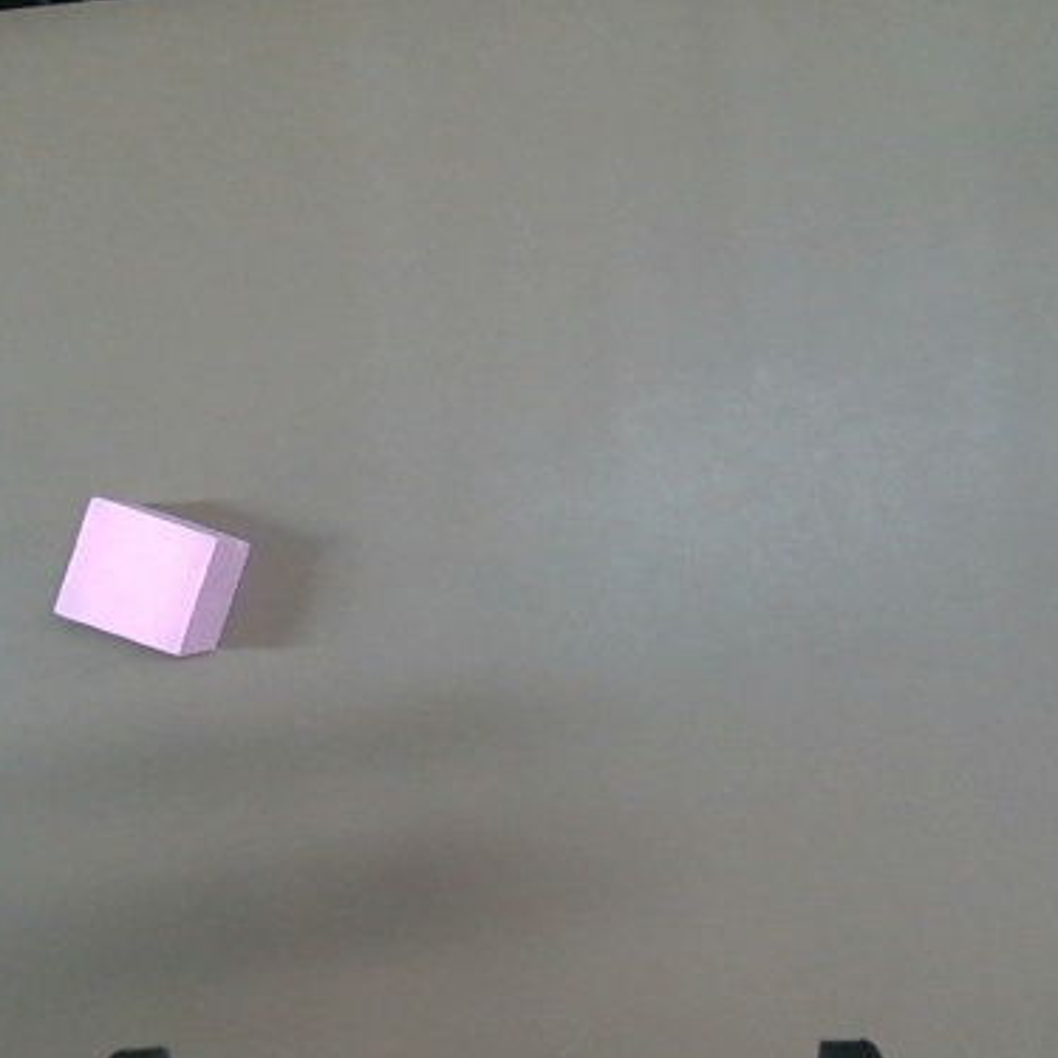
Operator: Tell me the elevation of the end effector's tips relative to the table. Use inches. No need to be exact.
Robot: I'd estimate 16 inches.
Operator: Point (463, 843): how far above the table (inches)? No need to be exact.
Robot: It's 0 inches up.
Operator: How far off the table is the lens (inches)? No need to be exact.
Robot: It's 23 inches up.
